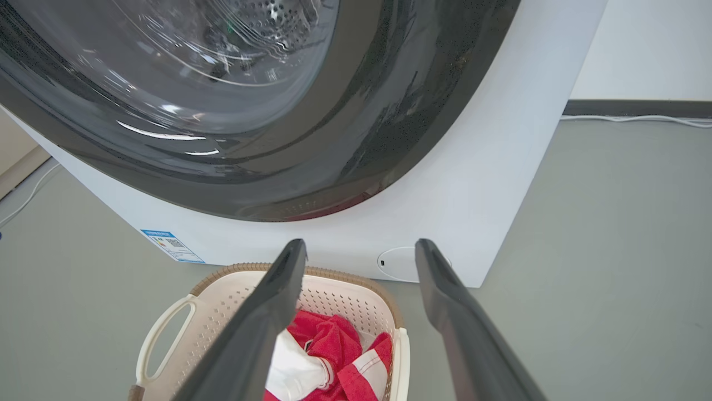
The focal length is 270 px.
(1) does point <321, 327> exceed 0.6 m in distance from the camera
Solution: Nope
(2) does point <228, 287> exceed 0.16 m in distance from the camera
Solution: Yep
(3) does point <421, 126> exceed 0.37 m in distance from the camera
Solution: Nope
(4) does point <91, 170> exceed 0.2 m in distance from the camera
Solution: Yep
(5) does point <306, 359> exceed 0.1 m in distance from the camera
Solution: Yep
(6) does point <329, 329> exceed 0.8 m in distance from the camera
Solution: Nope
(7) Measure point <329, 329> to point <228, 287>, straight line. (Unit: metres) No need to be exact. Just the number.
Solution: 0.16
